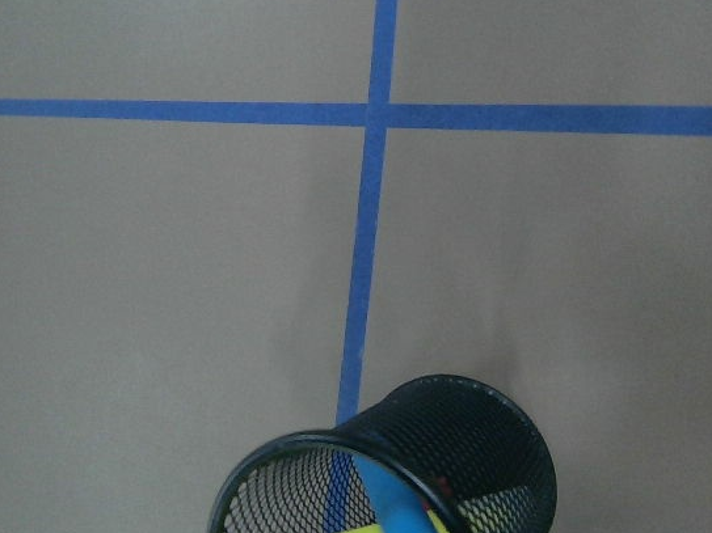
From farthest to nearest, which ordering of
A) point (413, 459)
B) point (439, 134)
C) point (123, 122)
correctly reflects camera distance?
point (123, 122) > point (439, 134) > point (413, 459)

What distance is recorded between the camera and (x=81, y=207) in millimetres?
343

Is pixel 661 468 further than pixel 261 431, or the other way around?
pixel 261 431

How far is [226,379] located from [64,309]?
0.121m

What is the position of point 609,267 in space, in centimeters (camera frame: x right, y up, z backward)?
(9.1, 0.0, -21.6)

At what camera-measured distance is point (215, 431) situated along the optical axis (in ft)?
0.996

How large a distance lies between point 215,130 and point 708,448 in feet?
0.810

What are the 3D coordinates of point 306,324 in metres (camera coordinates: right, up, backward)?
(-0.023, -0.026, -0.277)

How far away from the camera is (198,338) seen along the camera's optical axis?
0.307 metres

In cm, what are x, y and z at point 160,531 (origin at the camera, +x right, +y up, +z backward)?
(-10.4, -14.1, -32.4)

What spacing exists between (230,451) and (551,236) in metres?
0.186

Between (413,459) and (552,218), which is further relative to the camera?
(552,218)

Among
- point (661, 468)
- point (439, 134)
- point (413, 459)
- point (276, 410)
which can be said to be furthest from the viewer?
point (276, 410)

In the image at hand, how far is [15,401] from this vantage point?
1.237 feet

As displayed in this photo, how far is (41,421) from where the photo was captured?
1.202 ft

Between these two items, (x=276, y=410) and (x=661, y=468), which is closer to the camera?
(x=661, y=468)

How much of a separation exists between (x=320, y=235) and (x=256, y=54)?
0.301 ft

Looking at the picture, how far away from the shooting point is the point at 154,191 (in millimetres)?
317

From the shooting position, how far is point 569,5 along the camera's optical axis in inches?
8.62

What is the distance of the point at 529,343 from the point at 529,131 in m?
0.081

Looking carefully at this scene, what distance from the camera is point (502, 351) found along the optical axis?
23.5 centimetres

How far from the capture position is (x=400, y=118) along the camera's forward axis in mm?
251

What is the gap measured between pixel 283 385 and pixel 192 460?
0.072 metres
